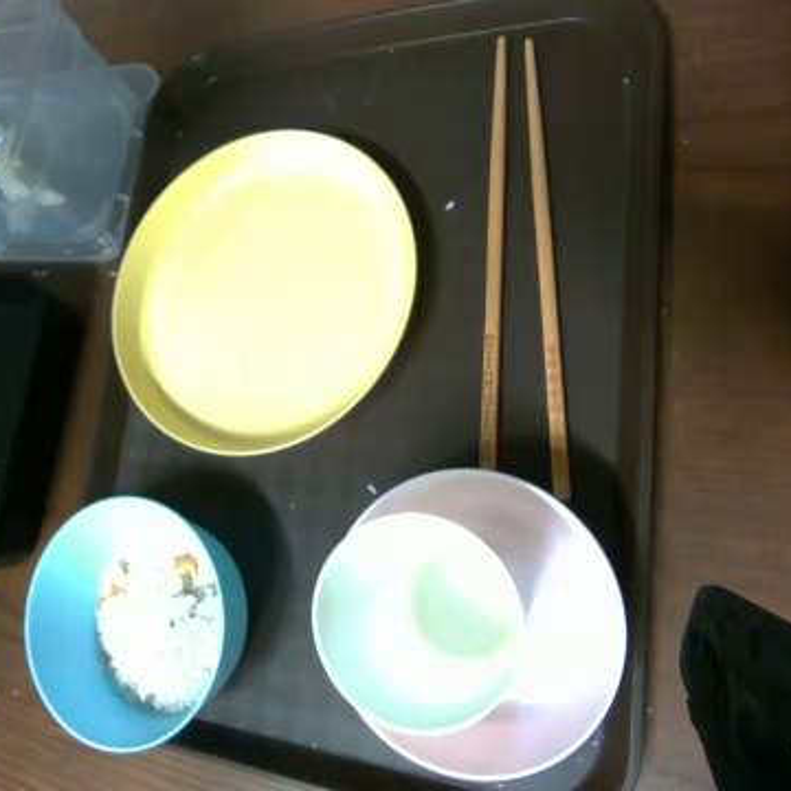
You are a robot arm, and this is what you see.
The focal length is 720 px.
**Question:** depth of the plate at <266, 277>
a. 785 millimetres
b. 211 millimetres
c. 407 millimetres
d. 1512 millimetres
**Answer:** c. 407 millimetres

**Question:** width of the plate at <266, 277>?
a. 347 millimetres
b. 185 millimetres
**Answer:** b. 185 millimetres

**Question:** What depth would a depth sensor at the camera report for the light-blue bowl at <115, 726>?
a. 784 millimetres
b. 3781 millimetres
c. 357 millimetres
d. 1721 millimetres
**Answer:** c. 357 millimetres

